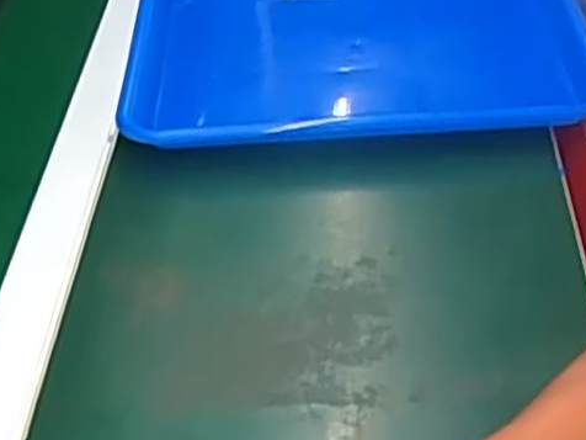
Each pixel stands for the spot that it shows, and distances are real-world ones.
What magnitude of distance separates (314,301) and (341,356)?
4.2 cm

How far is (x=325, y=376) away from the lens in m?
0.477

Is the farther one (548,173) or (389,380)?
(548,173)

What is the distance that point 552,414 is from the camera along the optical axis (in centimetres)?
38.3

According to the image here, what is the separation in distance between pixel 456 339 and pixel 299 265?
101 millimetres

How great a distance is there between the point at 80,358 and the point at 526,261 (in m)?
0.255

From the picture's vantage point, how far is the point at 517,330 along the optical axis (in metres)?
0.490

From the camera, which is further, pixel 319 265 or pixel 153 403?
pixel 319 265

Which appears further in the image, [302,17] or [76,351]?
[302,17]

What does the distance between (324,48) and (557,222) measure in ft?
0.769

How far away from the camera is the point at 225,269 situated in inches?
21.29

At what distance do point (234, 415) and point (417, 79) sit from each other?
0.311 meters

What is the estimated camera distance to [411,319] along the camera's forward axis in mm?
496

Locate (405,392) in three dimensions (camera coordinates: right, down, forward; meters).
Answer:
(0.058, 0.088, 0.467)

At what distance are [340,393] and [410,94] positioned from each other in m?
0.275

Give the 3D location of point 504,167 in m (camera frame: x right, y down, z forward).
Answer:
(0.138, -0.034, 0.583)

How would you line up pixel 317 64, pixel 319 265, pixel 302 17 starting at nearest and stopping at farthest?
pixel 319 265 < pixel 317 64 < pixel 302 17

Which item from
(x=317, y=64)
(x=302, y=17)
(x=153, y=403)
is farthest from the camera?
(x=302, y=17)

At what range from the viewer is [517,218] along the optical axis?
0.548 m

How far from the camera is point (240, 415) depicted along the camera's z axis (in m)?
0.466

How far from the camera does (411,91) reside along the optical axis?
665mm

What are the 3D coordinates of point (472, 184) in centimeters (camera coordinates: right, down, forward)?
(11.5, -2.3, 57.4)

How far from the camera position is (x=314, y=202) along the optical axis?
58.0cm
